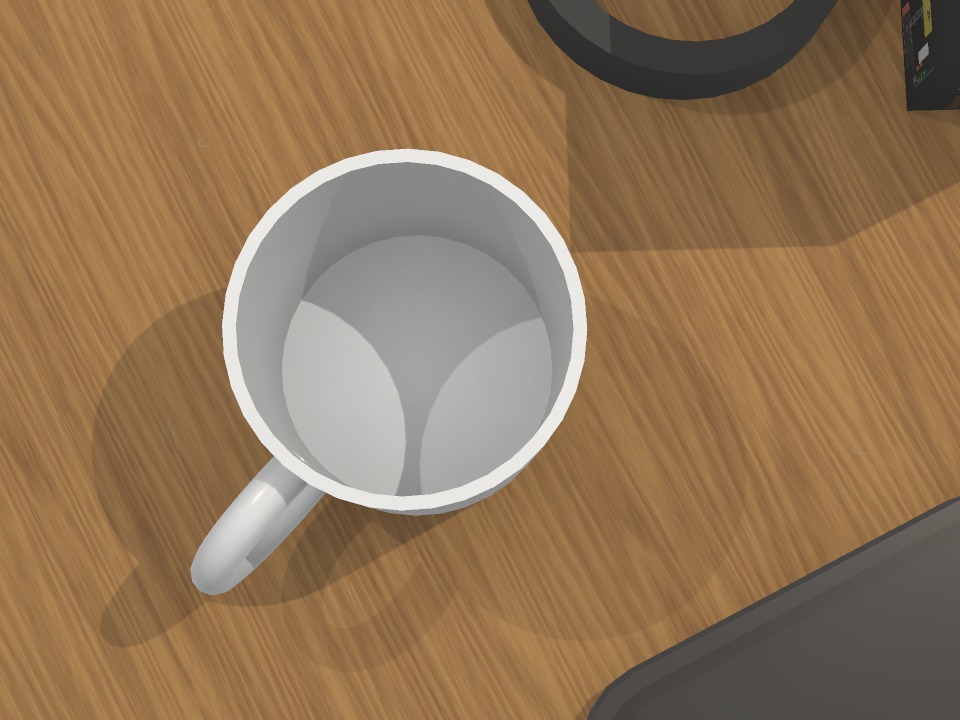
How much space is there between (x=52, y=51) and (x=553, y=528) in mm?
193

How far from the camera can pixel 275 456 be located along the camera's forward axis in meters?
0.33

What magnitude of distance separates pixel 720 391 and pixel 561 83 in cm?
9.7

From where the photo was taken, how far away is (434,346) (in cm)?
41.3

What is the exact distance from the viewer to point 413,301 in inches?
16.30

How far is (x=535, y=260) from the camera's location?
366mm

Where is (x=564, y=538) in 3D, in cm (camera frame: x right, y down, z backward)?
(2.3, 4.8, -41.1)

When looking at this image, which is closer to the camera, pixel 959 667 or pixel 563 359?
pixel 563 359

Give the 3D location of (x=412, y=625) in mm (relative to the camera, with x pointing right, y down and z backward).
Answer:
(-18, 71, -408)

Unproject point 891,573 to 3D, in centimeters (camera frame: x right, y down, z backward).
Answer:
(11.1, 5.7, -40.8)

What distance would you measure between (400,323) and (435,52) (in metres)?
0.08

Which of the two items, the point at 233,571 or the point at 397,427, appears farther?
the point at 397,427

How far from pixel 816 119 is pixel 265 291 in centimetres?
16.7

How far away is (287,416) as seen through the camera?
1.316 feet

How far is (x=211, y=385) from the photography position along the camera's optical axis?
16.34 inches

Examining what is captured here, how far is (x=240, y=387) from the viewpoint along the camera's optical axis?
0.33 meters

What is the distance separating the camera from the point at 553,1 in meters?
0.40

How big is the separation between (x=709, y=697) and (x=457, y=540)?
79 millimetres

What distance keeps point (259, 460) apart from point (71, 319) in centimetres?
6.5

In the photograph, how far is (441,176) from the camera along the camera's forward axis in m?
0.34
